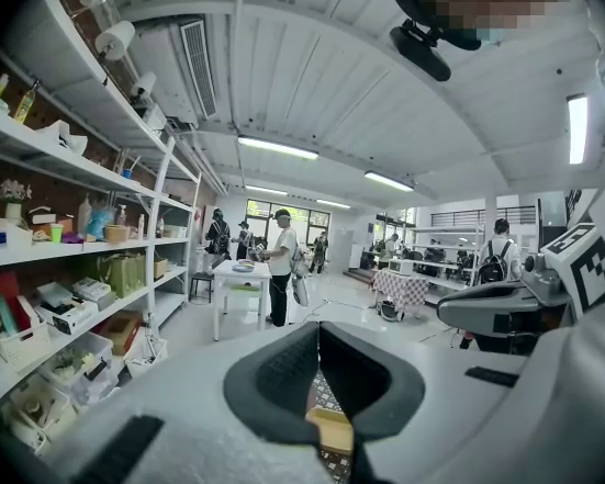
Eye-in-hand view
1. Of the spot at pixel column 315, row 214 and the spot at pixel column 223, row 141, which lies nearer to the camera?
The spot at pixel column 223, row 141.
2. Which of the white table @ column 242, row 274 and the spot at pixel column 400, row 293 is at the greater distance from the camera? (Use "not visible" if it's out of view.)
The spot at pixel column 400, row 293.
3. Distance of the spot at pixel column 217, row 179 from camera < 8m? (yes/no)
Yes.
